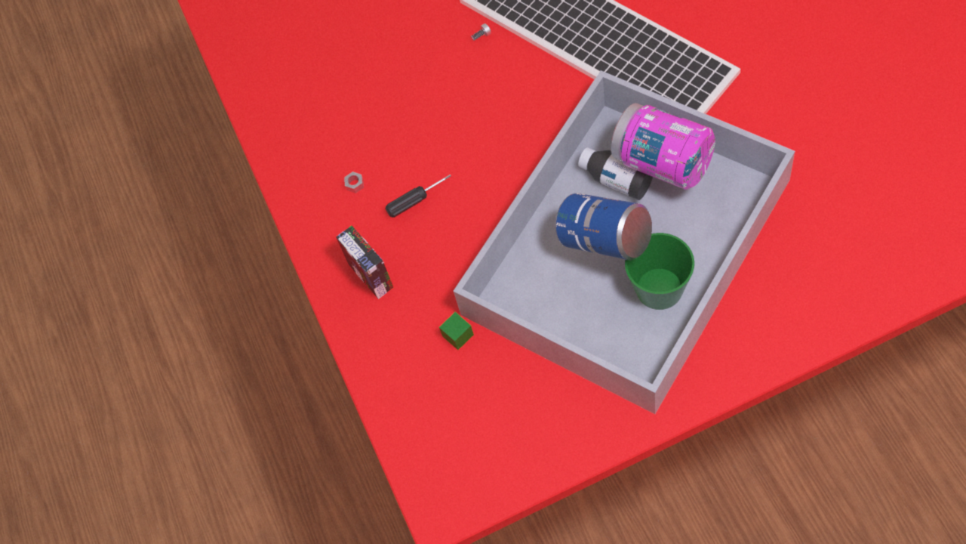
Tell me the distance between the bottle @ (614, 173) and the box @ (364, 261). Round it. -> 0.4 meters.
Find the depth of the spot at pixel (576, 184). Round it. -> 1.8 meters.
What's the depth of the box @ (364, 261) in this frame? Round it. -> 1.7 meters.
Relative to the camera, is the spot at pixel (152, 517) farther off than the cup @ (661, 271)? -> Yep.
